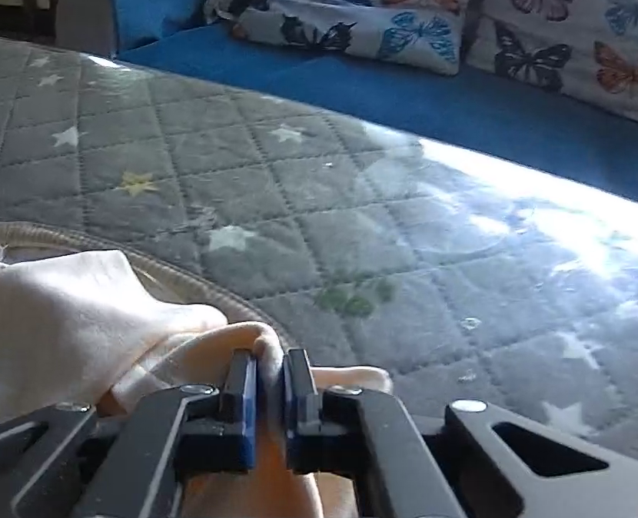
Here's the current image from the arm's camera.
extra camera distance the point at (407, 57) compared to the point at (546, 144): 0.23 m
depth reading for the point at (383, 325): 0.25 m
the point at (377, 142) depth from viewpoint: 0.37 m
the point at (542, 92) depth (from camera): 1.33 m
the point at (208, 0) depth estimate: 1.48 m
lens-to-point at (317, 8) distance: 1.40 m
